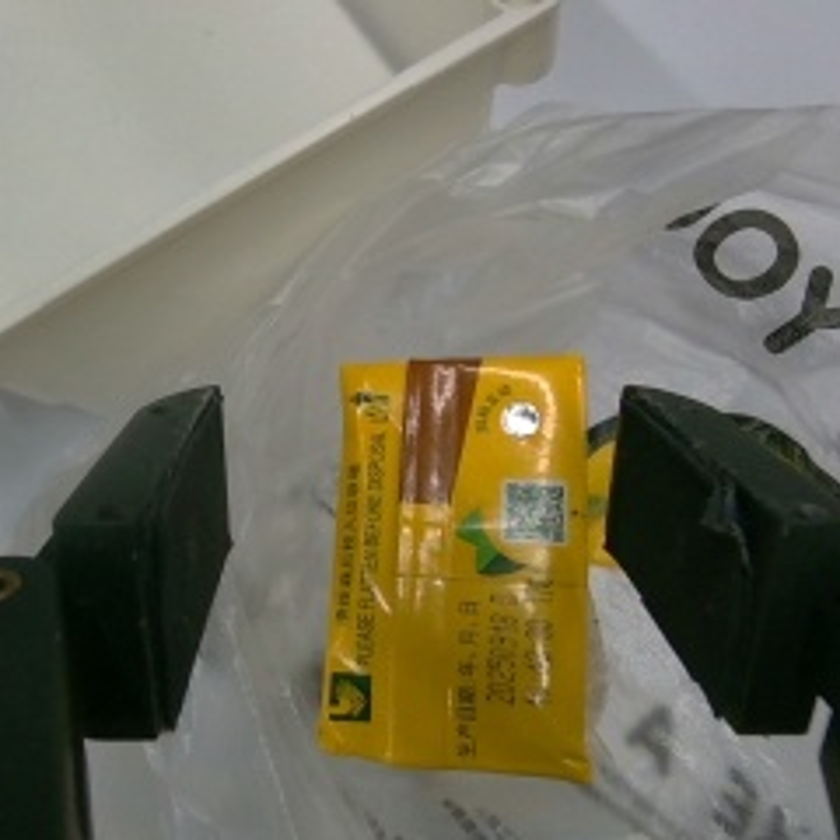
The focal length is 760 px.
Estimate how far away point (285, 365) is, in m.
0.209
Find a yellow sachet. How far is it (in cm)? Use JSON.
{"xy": [460, 561], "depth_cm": 11.5}
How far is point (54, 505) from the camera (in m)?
0.242
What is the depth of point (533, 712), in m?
0.109
